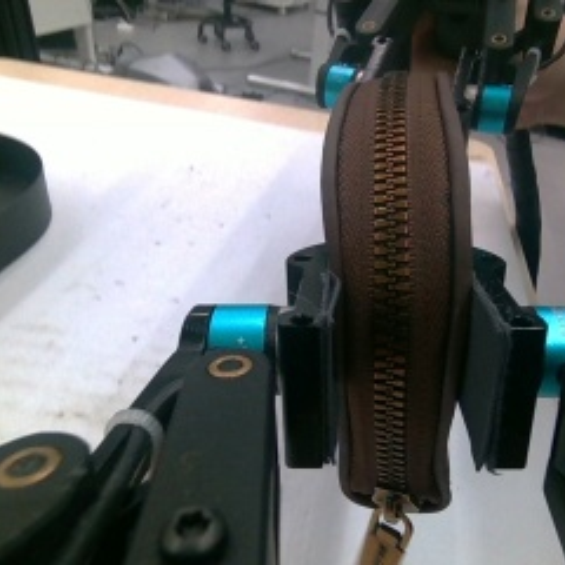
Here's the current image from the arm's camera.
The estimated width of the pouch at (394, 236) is 2.3 cm.
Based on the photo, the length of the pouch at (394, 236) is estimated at 8.3 cm.
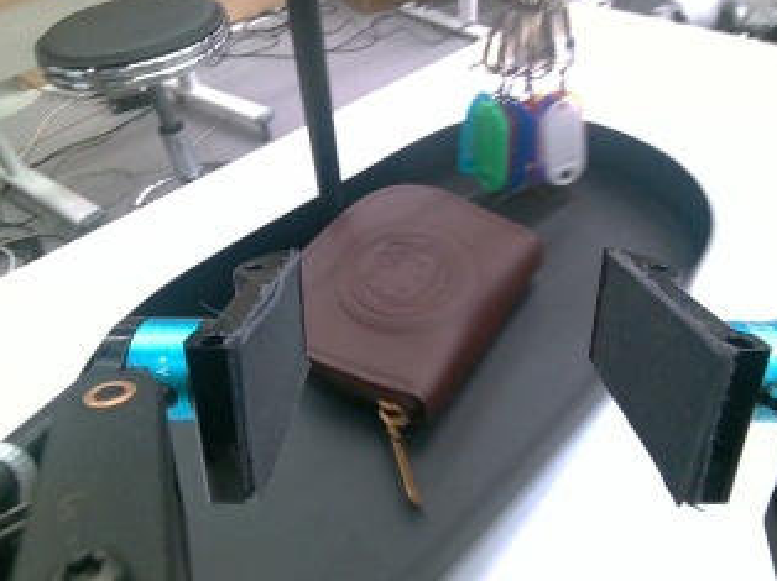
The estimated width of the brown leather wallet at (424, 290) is 8.8 cm.
